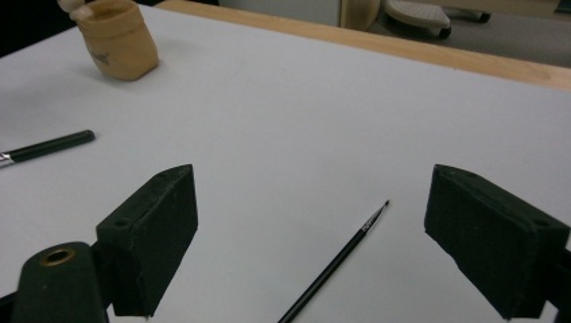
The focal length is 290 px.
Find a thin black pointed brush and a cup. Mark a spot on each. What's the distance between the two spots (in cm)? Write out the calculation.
Thin black pointed brush: pixel (326, 273), depth ≈ 19.4 cm
Cup: pixel (121, 47), depth ≈ 34.9 cm
Offset across the image ≈ 30.7 cm
Depth offset = 34.9 - 19.4 = 15.5 cm
Straight-line distance = √(offset across the image² + depth offset²) = √(30.7² + 15.5²) = 34.4 cm
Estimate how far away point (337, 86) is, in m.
0.34
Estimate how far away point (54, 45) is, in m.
0.47
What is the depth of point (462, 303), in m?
0.18
